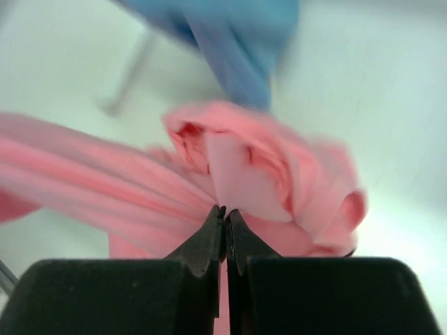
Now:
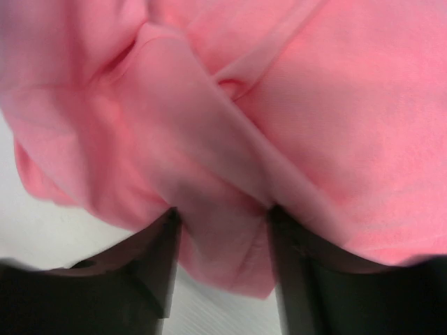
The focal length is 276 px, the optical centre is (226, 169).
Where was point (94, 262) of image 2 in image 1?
on the gripper
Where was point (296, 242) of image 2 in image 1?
on the gripper
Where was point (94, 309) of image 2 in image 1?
on the gripper
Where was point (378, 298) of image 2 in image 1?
on the gripper
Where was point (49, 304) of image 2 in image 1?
on the gripper
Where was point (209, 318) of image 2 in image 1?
out of view
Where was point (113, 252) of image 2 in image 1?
on the gripper
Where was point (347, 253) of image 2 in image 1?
on the gripper
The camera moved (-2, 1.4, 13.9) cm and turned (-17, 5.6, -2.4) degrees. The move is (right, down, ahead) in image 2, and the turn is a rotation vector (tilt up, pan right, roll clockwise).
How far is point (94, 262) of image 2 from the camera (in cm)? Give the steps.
Same point in image 1: it moves with the camera, so can't triangulate
Depth by eye ~ 7.5 cm
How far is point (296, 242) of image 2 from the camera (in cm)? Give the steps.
Same point in image 1: it moves with the camera, so can't triangulate
Depth by eye ~ 9.3 cm
